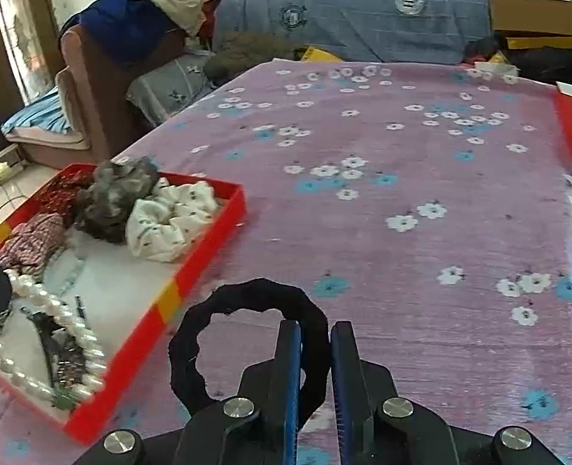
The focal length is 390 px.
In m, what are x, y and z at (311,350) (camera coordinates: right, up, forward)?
(0.008, -0.038, 0.120)

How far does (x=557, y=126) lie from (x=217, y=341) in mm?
521

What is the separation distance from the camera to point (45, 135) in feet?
6.740

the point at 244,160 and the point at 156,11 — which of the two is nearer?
the point at 244,160

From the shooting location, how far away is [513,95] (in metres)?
0.528

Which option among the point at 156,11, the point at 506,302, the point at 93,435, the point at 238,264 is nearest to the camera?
the point at 93,435

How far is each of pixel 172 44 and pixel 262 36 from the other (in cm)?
51.2

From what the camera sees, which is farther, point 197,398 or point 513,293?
point 513,293

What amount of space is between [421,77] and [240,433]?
2.160ft

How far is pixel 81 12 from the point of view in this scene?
56.41 inches

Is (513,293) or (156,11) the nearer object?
(513,293)

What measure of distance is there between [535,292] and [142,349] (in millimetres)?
292

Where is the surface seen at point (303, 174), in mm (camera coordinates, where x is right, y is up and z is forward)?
(18, 63, 411)

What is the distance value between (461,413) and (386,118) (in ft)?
1.329

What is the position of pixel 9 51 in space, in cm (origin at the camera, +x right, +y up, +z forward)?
(-251.9, 161.0, 251.8)

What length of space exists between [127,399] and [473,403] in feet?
0.731

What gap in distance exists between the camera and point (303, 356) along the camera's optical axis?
0.393ft

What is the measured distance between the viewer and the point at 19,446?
196 millimetres

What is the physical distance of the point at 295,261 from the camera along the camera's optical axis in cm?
31.2

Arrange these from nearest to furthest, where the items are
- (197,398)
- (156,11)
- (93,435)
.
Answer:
1. (197,398)
2. (93,435)
3. (156,11)

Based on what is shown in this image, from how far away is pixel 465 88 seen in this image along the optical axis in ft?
1.834

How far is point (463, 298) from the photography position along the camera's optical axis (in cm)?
25.6

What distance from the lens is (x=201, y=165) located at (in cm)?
45.8
